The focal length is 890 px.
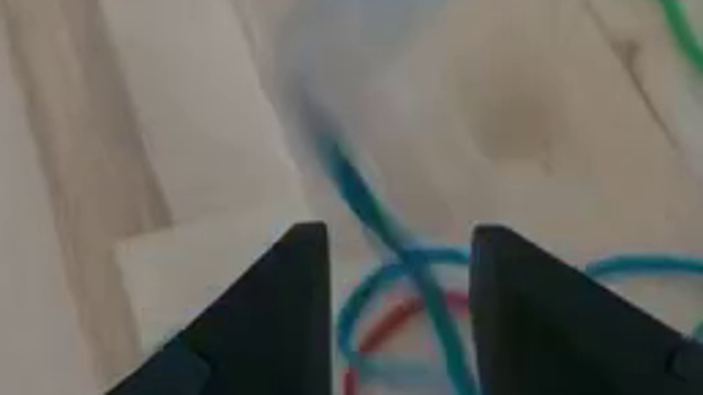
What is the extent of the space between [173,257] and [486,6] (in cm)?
10.3

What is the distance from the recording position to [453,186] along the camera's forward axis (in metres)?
0.20

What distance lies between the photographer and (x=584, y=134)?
0.21 m

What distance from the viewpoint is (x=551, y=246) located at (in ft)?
0.65

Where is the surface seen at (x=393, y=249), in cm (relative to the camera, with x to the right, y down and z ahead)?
(0.9, 1.1, 19.5)

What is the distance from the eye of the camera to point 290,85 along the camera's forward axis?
0.698ft

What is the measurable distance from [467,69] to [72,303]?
107 mm

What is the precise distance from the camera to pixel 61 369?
178mm

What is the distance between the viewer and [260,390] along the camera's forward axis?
0.07 meters

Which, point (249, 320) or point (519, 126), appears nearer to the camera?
point (249, 320)

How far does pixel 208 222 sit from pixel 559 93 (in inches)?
3.56

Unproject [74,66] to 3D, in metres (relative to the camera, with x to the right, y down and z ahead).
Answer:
(-0.068, -0.032, 0.211)

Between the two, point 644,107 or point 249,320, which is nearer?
point 249,320

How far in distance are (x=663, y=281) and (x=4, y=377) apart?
0.455ft

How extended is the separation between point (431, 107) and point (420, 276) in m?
0.04

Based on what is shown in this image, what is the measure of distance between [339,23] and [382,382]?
0.301 feet

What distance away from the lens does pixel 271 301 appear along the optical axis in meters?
0.08

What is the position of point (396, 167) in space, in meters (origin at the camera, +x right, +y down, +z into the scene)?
(0.010, -0.007, 0.204)

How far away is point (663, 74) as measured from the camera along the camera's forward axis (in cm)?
22.1

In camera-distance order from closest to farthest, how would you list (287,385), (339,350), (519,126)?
(287,385)
(339,350)
(519,126)

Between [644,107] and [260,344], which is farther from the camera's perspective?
[644,107]

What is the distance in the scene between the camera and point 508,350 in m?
0.09

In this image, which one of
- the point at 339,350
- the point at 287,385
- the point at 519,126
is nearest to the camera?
the point at 287,385
